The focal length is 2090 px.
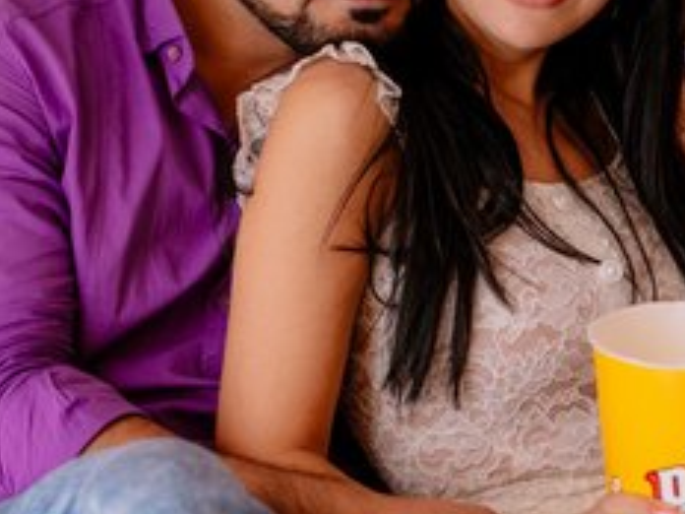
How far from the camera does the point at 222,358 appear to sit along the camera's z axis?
65.1 inches

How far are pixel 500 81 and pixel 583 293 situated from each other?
0.22m

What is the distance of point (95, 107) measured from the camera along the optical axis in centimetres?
167

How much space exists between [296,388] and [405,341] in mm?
93

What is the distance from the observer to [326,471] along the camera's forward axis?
1468mm

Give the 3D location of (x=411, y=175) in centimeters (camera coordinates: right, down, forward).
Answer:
(5, -6, 153)

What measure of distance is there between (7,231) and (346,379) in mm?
284

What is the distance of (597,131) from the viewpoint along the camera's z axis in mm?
1721

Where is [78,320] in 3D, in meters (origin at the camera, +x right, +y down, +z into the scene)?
(-0.21, 0.05, 1.66)

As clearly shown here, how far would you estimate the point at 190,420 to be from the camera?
1700 millimetres

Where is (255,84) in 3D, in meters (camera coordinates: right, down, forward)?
(-0.07, -0.14, 1.74)

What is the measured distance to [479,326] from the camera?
1537 millimetres

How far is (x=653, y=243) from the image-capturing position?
166 cm

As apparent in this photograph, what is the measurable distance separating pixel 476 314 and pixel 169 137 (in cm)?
31

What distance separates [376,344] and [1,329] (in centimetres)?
28

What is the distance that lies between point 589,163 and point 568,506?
0.31 m

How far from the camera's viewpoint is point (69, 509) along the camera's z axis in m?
1.29

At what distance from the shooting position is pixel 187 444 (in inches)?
51.5
